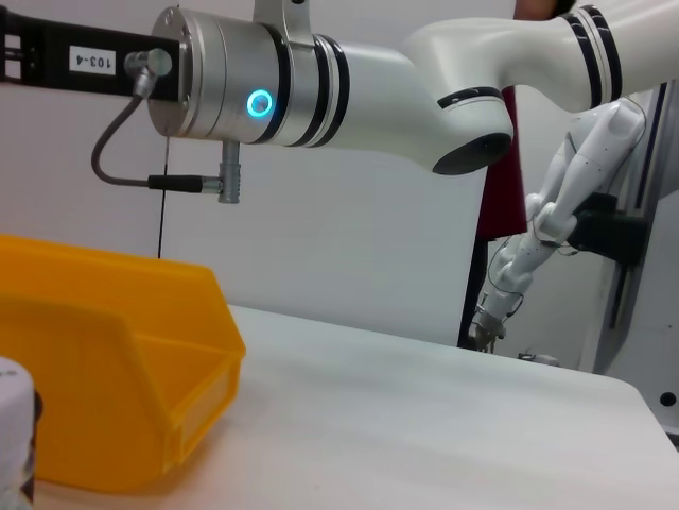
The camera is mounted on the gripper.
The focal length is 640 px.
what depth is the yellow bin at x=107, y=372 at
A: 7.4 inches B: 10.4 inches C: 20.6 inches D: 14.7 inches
D

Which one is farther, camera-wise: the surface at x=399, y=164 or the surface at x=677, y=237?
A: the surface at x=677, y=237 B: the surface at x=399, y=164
A

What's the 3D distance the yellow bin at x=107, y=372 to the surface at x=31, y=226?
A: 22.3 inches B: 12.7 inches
A

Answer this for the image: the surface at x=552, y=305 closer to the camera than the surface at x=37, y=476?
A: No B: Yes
A

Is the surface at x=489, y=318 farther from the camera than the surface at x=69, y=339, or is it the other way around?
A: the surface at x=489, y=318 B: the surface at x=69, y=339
A

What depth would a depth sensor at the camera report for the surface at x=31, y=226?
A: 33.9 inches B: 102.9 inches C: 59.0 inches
A

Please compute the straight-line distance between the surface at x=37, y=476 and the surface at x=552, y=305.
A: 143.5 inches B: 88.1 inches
B

